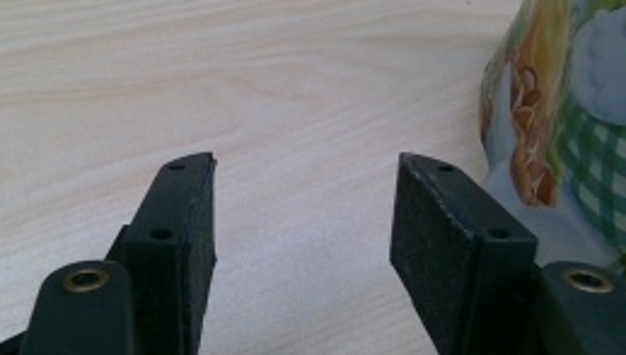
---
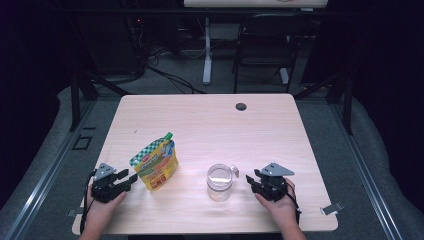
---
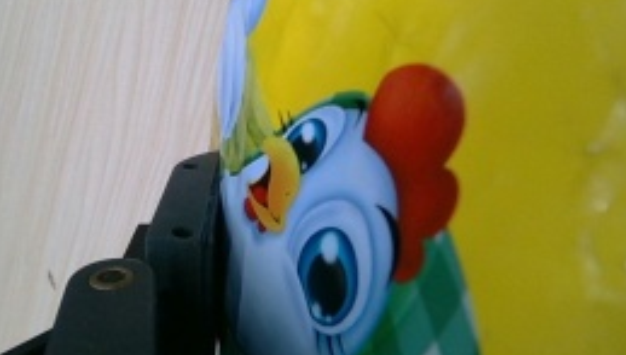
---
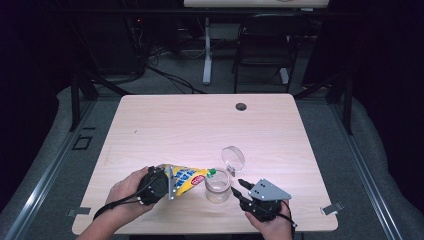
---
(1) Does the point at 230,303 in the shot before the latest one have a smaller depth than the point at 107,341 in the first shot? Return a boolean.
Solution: False
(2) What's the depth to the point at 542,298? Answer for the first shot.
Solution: 7.4 cm
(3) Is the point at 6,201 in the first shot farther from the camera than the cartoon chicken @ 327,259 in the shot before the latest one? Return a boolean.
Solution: True
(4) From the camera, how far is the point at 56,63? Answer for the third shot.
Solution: 36.0 cm
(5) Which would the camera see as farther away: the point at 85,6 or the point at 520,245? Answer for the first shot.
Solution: The point at 85,6
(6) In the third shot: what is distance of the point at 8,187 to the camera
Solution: 39.3 cm
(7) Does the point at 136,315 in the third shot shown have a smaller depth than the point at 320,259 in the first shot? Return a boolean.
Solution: True
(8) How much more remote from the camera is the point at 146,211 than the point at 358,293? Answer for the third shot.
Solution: 22.8 cm
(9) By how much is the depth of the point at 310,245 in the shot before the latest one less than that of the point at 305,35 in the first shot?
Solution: 13.5 cm
